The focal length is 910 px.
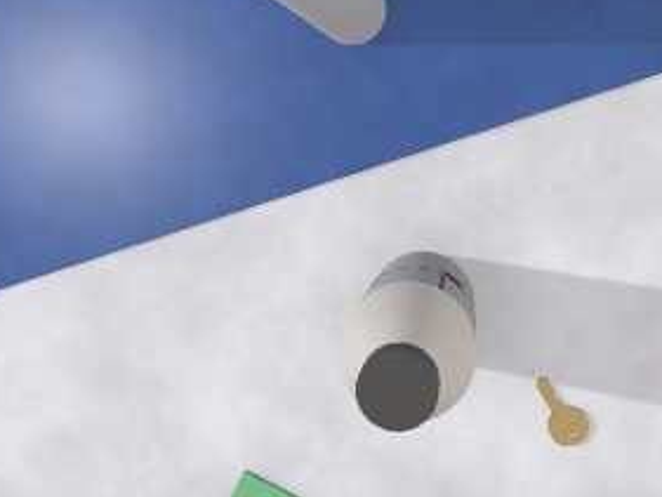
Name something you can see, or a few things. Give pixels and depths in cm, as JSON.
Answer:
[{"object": "bottle", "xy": [408, 338], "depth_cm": 34.3}, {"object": "key", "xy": [564, 418], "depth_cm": 48.5}]

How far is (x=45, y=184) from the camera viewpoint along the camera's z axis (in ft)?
4.216

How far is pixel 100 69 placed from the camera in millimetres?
1253

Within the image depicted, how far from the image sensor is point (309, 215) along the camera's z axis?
19.54 inches

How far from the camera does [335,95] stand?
120.9 centimetres
